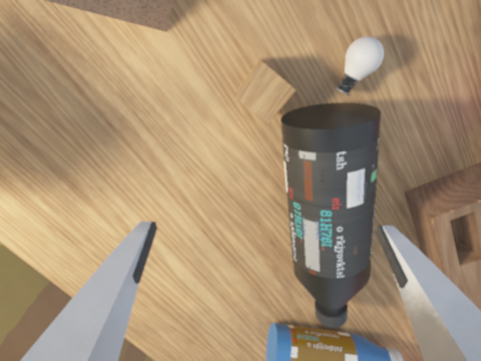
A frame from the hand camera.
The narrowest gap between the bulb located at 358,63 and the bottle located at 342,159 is 0.006 m.
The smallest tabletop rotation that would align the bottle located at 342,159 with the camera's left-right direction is 82°.
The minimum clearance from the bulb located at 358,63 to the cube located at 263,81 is 0.031 m.
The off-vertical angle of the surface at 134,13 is 34°.
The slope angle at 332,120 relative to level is 90°.
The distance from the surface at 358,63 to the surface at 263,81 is 0.064 m.
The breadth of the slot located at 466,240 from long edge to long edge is 0.018 m.
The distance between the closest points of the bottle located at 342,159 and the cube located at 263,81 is 0.005 m.
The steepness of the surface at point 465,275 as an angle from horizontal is 0°.
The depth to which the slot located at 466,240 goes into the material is 0.023 m.
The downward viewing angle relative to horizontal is 64°.
